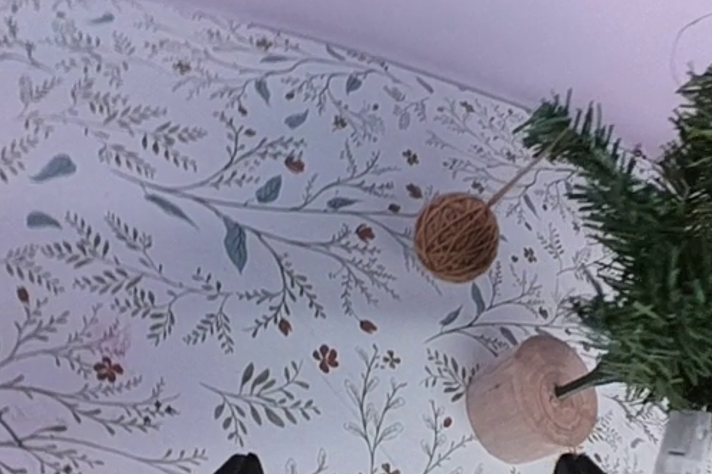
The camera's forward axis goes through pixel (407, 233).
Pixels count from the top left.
Please provide the camera-relative position of the small wicker ball as an (x, y, z) triple in cm, using the convention x forward, y left, z up.
Answer: (27.6, -2.9, 0.4)
